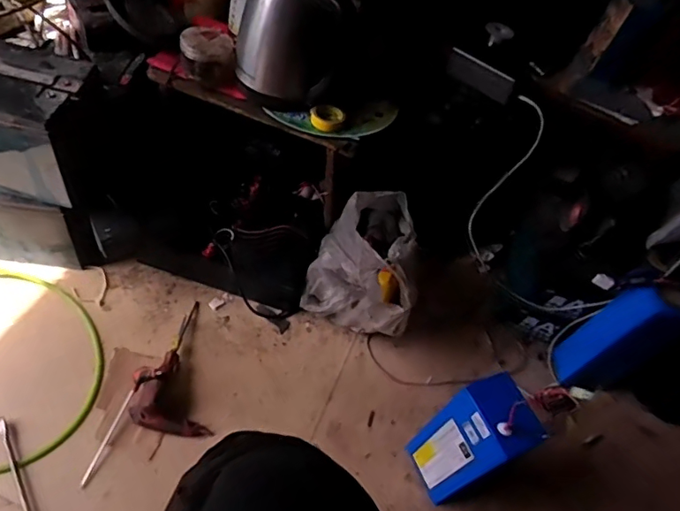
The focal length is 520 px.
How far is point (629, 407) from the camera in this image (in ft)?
3.377

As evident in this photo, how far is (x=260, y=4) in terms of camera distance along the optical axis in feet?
2.539

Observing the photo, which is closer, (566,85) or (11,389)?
(11,389)

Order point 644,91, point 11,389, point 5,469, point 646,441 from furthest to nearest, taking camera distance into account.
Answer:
point 646,441
point 644,91
point 11,389
point 5,469

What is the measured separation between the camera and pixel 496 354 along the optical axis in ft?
3.404

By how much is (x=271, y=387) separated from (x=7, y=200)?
0.526 m

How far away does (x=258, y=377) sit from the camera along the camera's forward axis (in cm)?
88.8

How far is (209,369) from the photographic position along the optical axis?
884 millimetres

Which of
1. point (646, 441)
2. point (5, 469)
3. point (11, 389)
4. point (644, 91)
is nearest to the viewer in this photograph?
point (5, 469)

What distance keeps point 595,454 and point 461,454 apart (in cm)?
44.9

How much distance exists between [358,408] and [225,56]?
25.01 inches

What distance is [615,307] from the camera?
0.934 m

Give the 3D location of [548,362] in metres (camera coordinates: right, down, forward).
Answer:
(0.421, 0.217, 1.062)

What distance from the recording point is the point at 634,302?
0.889 meters

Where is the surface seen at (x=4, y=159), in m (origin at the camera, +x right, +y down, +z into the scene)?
(-0.497, -0.142, 0.746)

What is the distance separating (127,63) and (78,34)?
0.129m

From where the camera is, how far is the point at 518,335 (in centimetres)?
107.8

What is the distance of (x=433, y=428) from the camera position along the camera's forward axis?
0.798 m

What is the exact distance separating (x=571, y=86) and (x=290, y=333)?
0.681 meters

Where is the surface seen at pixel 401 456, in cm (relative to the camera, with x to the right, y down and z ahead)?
(10.2, 33.6, 87.3)

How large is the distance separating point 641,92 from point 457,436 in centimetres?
67.7

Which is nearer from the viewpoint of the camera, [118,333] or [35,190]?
[35,190]
